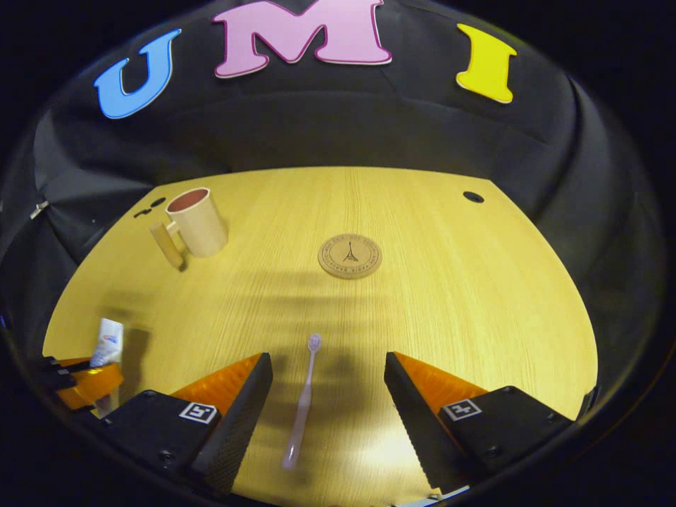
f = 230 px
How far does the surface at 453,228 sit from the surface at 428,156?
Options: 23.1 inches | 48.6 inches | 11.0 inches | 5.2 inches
11.0 inches
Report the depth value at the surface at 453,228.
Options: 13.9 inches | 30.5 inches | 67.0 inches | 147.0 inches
13.9 inches
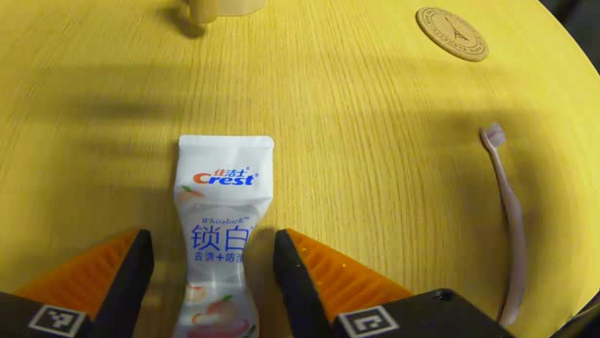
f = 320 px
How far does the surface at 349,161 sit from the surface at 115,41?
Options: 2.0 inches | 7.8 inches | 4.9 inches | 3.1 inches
7.8 inches
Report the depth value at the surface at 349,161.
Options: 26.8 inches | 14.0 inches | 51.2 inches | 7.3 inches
7.3 inches
